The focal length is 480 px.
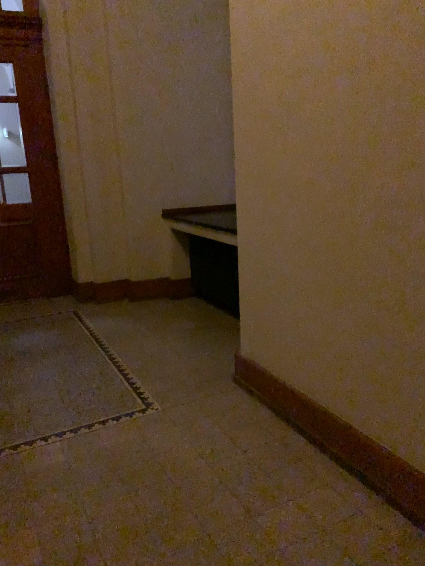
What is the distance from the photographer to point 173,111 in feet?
15.9

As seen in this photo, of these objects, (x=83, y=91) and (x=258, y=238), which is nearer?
(x=258, y=238)

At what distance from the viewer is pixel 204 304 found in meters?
4.77

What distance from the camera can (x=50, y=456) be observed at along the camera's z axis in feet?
7.98

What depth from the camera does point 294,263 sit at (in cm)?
242

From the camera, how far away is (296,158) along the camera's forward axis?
2270 mm

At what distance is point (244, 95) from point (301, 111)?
519 millimetres

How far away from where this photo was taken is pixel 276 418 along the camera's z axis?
269cm

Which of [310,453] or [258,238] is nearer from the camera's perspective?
[310,453]

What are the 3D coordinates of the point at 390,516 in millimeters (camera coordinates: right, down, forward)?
(713, 935, 1925)

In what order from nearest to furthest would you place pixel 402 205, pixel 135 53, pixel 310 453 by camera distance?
pixel 402 205 → pixel 310 453 → pixel 135 53

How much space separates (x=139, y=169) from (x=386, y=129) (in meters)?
3.48

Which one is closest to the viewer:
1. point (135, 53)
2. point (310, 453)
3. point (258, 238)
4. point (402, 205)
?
point (402, 205)

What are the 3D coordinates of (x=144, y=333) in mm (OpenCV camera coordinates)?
(-588, 431, 4120)

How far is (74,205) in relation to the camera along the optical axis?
4.90 meters

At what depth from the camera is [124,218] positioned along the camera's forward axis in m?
4.97

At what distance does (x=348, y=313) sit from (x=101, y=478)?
1372mm

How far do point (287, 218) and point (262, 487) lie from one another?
4.18 feet

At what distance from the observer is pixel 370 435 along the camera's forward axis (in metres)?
2.09

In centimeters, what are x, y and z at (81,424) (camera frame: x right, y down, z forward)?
(-74, 80, 271)

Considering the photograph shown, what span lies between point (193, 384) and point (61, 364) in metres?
1.07

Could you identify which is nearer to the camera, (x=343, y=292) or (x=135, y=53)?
(x=343, y=292)

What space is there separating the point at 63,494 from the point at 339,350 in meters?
1.40
